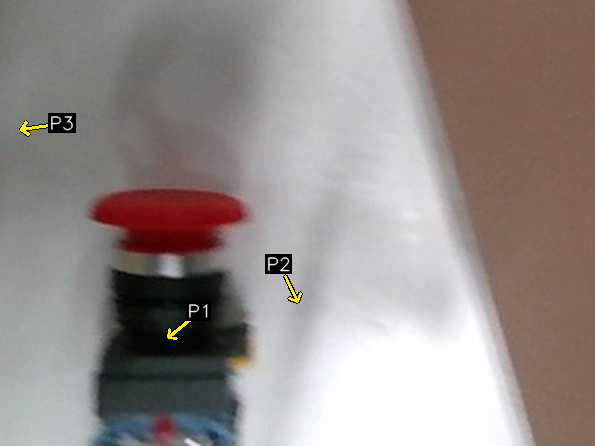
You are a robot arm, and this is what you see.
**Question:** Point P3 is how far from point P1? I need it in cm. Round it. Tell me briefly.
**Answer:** About 7 cm apart.

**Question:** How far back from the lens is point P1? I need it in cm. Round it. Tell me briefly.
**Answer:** About 23 cm.

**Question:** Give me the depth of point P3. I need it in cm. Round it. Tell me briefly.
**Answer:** About 24 cm.

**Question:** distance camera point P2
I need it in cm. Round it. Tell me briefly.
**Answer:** Somewhere near 24 cm.

